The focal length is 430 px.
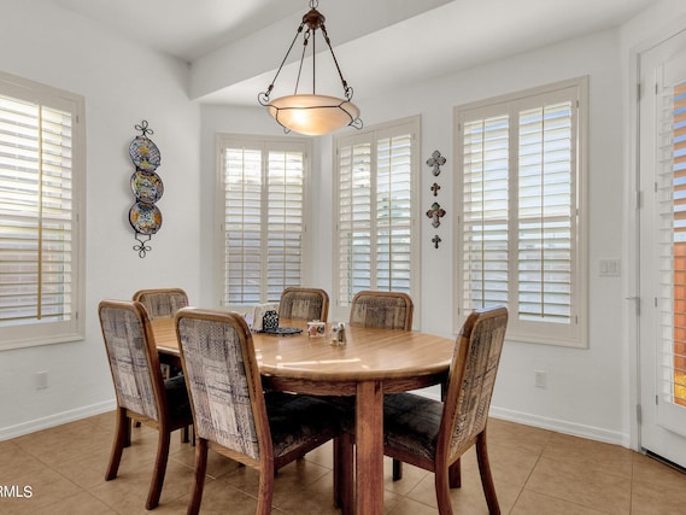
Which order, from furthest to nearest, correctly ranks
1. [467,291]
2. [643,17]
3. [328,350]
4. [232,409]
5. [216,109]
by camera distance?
[216,109] > [467,291] > [643,17] > [328,350] > [232,409]

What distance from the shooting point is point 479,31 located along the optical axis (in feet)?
9.27

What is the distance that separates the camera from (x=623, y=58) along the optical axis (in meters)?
2.76

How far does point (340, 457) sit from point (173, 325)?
132cm

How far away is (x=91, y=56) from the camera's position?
3.18 m

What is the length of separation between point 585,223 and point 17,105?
3.84 metres

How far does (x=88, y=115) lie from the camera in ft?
10.4

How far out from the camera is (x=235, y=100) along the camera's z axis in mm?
3970

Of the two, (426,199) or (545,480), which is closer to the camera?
(545,480)

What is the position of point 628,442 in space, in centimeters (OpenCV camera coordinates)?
(179, 116, 272)

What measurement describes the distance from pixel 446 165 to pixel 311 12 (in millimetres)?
1762

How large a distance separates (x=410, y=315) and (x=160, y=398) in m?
1.44

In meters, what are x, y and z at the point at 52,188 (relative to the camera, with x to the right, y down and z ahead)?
(-2.03, -0.48, 2.92)

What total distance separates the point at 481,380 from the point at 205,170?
128 inches

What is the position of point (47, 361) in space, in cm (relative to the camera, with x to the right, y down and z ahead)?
(-206, 72, 291)

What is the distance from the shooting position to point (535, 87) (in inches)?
121

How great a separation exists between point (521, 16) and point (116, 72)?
2.98 meters

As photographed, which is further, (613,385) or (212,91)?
(212,91)

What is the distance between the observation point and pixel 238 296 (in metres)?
4.06

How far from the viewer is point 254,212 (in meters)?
4.10

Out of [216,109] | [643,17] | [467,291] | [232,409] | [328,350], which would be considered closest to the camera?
[232,409]

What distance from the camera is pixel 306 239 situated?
4218 mm

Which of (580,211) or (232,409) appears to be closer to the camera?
(232,409)
